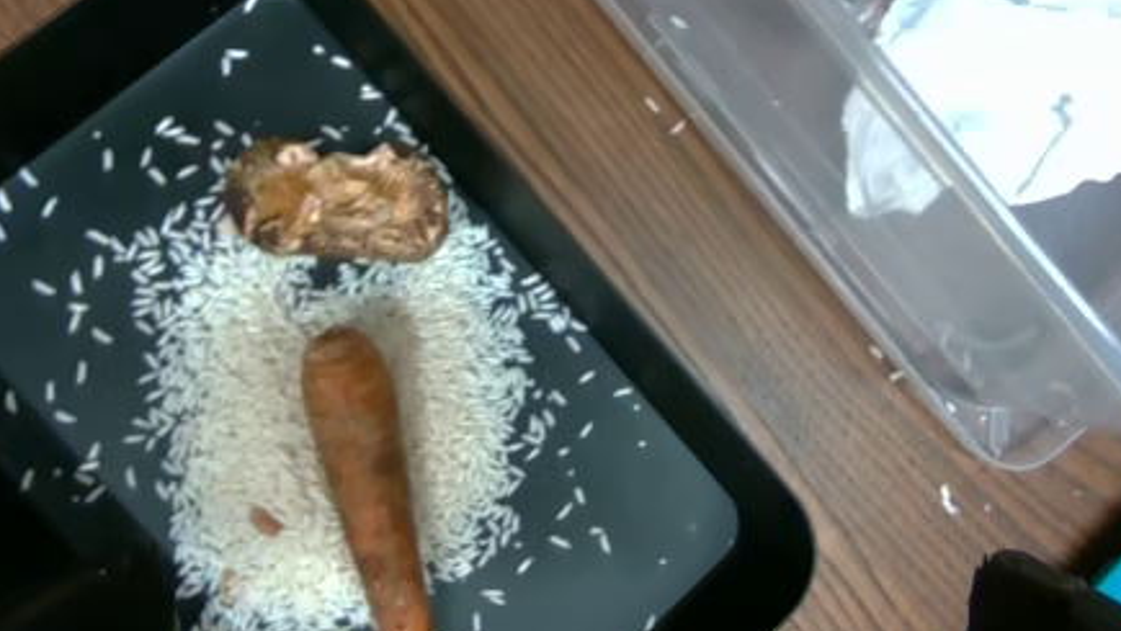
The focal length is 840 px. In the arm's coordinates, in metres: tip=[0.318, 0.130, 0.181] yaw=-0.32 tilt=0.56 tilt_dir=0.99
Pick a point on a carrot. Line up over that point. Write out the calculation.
Carrot: pixel (351, 405)
Going straight down, the gripper lands at: (481, 439)
Gap right in the picture ≈ -0.039 m
Gap up in the picture ≈ 0.011 m
Picture right, in the arm's axes = (cos(yaw), sin(yaw)) = (cos(-0.32), sin(-0.32)) = (0.949, -0.315)
Picture up, in the arm's axes = (-sin(yaw), cos(yaw)) = (0.315, 0.949)
Move = gap right × picture right + gap up × picture up = -0.039 × (0.949, -0.315) + 0.011 × (0.315, 0.949) = (-0.034, 0.023) m
Target = tip + move = (0.318, 0.130) + (-0.034, 0.023) = (0.284, 0.153) m
Distance to move = √((-0.034)² + 0.023²) = 0.041 m
Lined up already (within 0.02 m)? 0.041 ≥ 0.02, so no
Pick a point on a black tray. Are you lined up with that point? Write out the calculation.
Black tray: pixel (1, 534)
Going straight down, the gripper lands at: (481, 439)
Gap right in the picture ≈ -0.140 m
Gap up in the picture ≈ -0.027 m
Picture right, in the arm's axes = (cos(yaw), sin(yaw)) = (cos(-0.32), sin(-0.32)) = (0.949, -0.315)
Picture up, in the arm's axes = (-sin(yaw), cos(yaw)) = (0.315, 0.949)
Move = gap right × picture right + gap up × picture up = -0.140 × (0.949, -0.315) + (-0.027) × (0.315, 0.949) = (-0.141, 0.018) m
Target = tip + move = (0.318, 0.130) + (-0.141, 0.018) = (0.177, 0.148) m
Distance to move = √((-0.141)² + 0.018²) = 0.142 m
Lined up (within 0.02 m)? 0.142 ≥ 0.02, so no
